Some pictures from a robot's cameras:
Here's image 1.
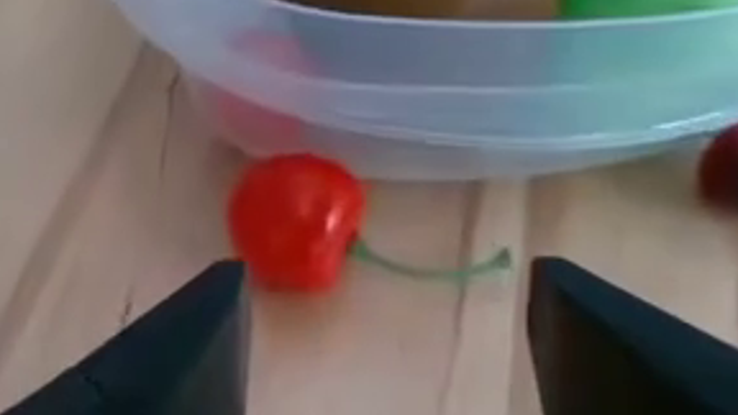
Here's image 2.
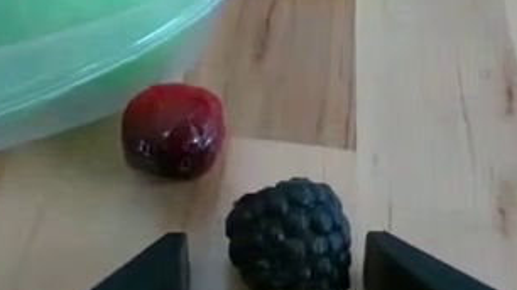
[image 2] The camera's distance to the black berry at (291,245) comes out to 10 cm.
